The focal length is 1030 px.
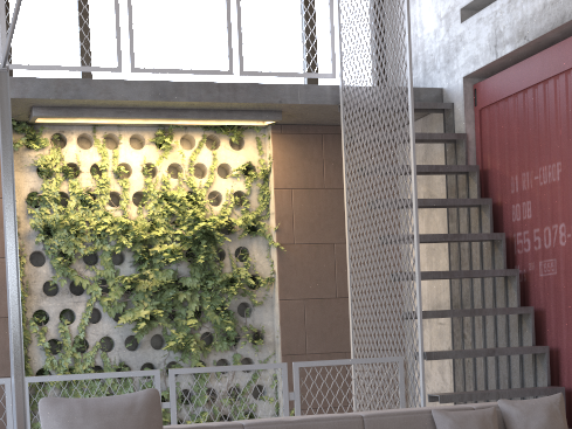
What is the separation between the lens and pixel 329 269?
9447 millimetres

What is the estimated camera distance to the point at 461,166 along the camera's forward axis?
8436mm

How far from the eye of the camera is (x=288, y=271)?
367 inches

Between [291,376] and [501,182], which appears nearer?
[501,182]

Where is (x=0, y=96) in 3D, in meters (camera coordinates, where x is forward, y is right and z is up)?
(5.61, -1.53, 0.62)

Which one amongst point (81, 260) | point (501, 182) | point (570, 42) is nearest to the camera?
point (570, 42)

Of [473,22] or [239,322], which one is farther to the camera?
[239,322]

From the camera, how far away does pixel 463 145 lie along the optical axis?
28.6 ft

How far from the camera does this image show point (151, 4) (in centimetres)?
945

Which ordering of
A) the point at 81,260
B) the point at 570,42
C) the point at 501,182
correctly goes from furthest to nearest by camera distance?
1. the point at 81,260
2. the point at 501,182
3. the point at 570,42

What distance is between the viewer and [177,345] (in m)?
9.01

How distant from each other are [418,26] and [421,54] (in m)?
0.27

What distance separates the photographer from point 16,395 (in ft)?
17.9

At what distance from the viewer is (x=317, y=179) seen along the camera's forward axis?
9.51 m

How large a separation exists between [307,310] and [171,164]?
1.80 metres

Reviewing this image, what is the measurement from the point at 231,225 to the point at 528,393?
3332 millimetres

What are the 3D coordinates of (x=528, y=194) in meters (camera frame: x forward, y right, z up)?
(7.97, 1.85, 0.14)

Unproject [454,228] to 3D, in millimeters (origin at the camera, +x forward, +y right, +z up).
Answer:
(8860, 1437, -129)

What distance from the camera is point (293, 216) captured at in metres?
9.41

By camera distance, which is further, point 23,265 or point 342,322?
point 342,322

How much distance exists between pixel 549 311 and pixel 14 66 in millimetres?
4433

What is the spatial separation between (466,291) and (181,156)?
9.18 feet

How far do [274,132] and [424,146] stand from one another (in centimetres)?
135
